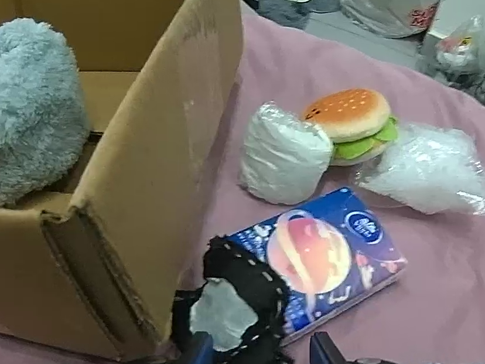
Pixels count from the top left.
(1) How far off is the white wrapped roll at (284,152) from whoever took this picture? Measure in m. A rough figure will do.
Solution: 0.20 metres
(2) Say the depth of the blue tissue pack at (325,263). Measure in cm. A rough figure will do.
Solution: 18 centimetres
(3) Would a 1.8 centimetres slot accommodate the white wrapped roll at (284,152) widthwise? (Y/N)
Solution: N
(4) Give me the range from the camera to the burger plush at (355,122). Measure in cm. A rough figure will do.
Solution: 20 centimetres
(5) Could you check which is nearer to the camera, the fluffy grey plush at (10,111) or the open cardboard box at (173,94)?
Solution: the open cardboard box
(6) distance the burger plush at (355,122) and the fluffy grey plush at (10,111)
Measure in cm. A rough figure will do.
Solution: 16 centimetres
